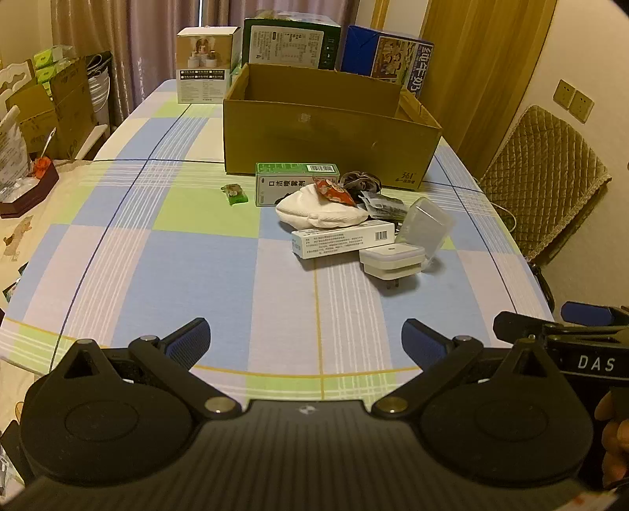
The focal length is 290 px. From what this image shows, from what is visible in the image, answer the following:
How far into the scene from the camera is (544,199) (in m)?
0.701

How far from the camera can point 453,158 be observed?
2.030 feet

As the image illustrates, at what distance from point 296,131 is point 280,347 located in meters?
0.294

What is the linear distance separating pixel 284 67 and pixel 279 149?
22.2 cm

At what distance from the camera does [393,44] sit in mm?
545

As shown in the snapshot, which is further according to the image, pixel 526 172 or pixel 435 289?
pixel 526 172

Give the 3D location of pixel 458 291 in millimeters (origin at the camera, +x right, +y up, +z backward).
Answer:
(207, -57, -360)

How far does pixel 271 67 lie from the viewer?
499mm

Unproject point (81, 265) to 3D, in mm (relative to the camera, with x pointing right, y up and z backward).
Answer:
(-292, -21, -297)

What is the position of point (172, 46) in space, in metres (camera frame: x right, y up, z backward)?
(-0.750, 1.127, -1.217)

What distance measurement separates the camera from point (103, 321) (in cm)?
25.8

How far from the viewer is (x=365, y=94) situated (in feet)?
1.801

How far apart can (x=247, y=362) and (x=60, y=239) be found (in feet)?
1.080

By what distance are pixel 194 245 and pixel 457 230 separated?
1.331ft

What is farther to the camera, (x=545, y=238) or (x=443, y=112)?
(x=443, y=112)

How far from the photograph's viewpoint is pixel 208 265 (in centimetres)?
33.4

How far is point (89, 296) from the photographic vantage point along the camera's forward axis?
27.2cm

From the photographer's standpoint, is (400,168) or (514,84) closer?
(400,168)

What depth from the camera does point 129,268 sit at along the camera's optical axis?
310 mm

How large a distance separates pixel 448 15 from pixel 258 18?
0.588m

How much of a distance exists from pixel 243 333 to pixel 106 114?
170.0cm

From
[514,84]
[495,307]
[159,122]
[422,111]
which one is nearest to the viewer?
[495,307]

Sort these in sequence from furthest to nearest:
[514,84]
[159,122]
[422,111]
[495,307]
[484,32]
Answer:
[514,84], [484,32], [159,122], [422,111], [495,307]
